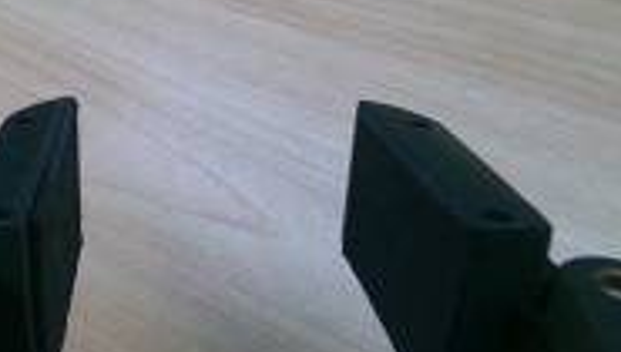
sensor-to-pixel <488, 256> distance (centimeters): 7.7
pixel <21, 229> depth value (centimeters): 6.8
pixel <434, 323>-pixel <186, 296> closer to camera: pixel <434, 323>
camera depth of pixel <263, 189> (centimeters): 15.1
